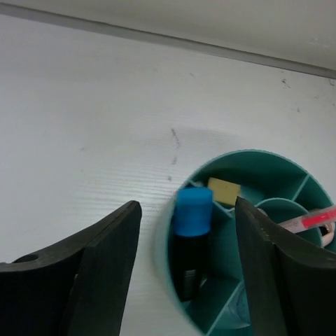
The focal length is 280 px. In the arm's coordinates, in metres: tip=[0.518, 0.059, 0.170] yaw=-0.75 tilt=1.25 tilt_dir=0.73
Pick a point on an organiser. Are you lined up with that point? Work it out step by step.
Organiser: pixel (252, 155)
Going straight down, the gripper lands at: (172, 221)
Error right in the picture ≈ 0.065 m
Error up in the picture ≈ 0.056 m
Picture right, in the arm's axes = (cos(yaw), sin(yaw)) = (cos(-0.75), sin(-0.75)) = (0.732, -0.682)
Picture up, in the arm's axes = (-sin(yaw), cos(yaw)) = (0.682, 0.732)
Move = error right × picture right + error up × picture up = 0.065 × (0.732, -0.682) + 0.056 × (0.682, 0.732) = (0.086, -0.003) m
New position = tip + move = (0.518, 0.059) + (0.086, -0.003) = (0.604, 0.056) m
Length of the move = √(0.086² + (-0.003)²) = 0.086 m
Lined up (within 0.02 m)? 0.086 ≥ 0.02, so no
